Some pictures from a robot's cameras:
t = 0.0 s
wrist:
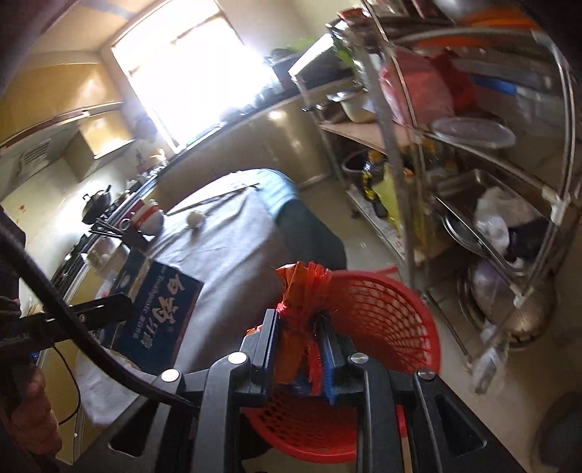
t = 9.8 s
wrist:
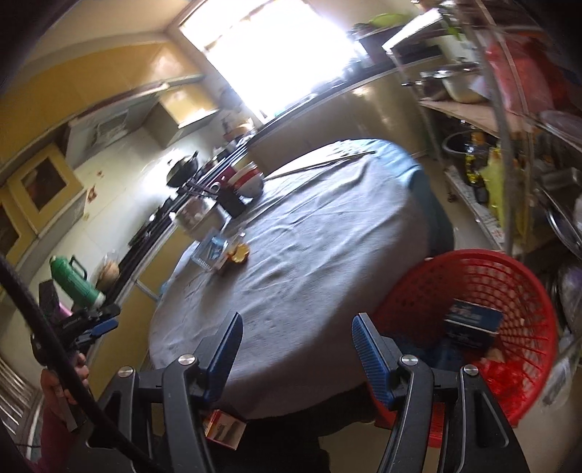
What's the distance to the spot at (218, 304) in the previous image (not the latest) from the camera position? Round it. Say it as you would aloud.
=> twenty-eight centimetres
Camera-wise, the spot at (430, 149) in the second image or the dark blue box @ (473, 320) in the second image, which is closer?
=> the dark blue box @ (473, 320) in the second image
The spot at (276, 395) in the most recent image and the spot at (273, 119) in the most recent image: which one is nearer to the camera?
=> the spot at (276, 395) in the most recent image
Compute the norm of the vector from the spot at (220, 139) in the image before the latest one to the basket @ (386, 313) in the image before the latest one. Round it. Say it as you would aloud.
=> one hundred sixty-three centimetres
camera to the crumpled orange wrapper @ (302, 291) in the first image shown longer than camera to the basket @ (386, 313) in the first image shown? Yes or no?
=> no
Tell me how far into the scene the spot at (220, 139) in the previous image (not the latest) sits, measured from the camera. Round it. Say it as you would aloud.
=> one hundred forty-four centimetres
